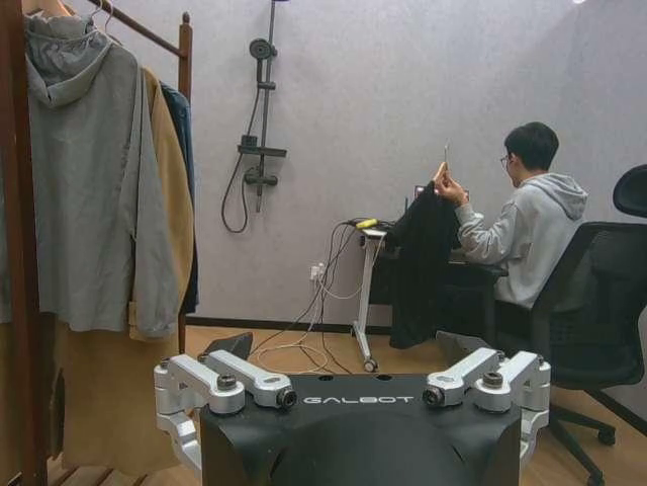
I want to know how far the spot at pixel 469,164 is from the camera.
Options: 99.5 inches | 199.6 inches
99.5 inches
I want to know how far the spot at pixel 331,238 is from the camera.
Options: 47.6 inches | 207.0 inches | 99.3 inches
99.3 inches
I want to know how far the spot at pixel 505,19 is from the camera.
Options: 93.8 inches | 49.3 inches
93.8 inches
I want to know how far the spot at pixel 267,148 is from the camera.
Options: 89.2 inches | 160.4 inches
89.2 inches
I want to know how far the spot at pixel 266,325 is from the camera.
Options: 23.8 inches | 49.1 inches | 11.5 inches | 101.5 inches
101.5 inches
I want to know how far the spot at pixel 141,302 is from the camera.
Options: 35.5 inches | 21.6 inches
35.5 inches
